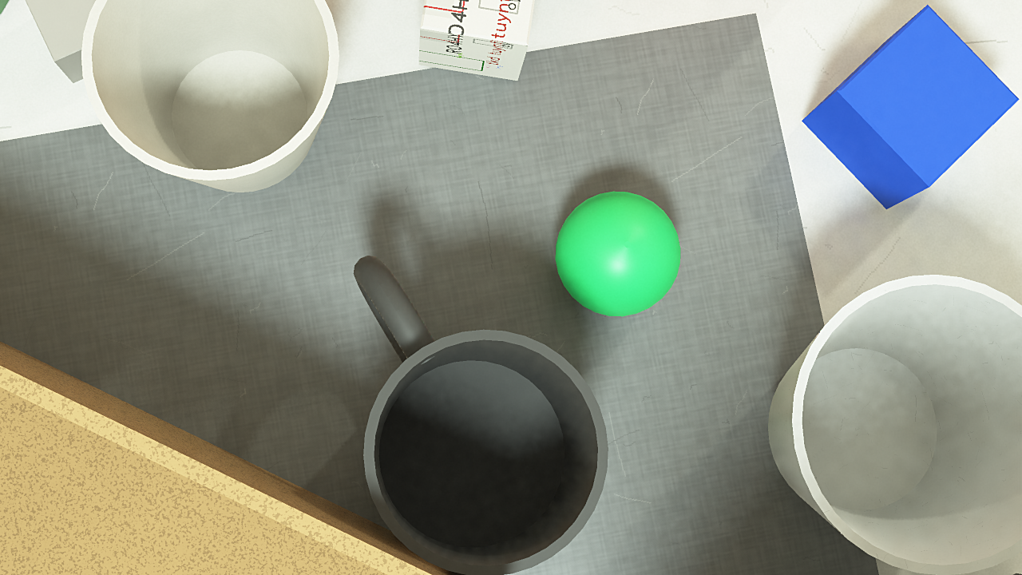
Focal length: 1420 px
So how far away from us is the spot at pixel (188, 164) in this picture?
around 48.9cm
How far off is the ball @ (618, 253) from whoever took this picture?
around 46.7cm
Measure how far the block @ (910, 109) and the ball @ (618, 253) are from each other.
around 11.1cm
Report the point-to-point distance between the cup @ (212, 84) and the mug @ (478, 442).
around 15.7cm
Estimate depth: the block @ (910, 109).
around 47.9cm
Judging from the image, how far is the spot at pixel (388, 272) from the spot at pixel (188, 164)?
around 10.1cm
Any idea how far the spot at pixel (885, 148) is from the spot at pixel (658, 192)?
around 8.1cm
